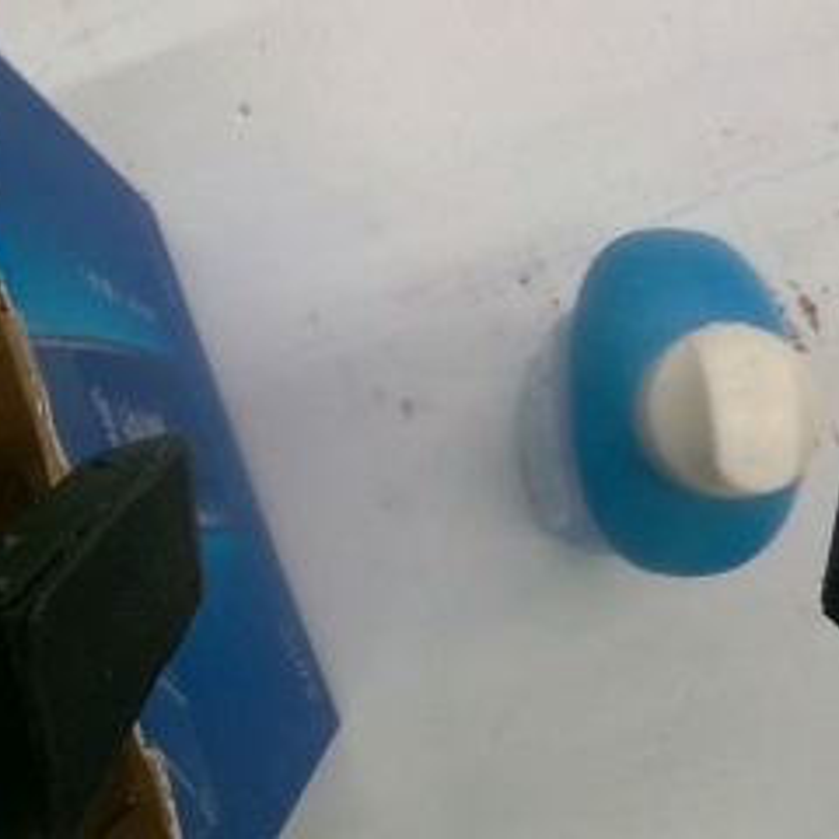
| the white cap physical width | 1.2 in |
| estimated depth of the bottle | 5.6 in |
